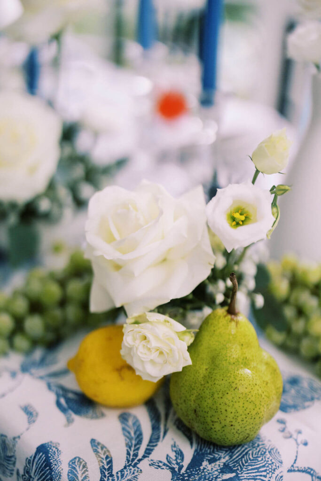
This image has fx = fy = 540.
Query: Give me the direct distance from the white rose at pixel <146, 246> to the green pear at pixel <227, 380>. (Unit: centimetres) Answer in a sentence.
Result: It comes to 9.9 cm.
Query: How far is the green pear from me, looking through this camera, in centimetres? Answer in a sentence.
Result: It's roughly 34.4 cm from the lens.
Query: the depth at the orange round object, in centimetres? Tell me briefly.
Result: Approximately 81.0 cm.
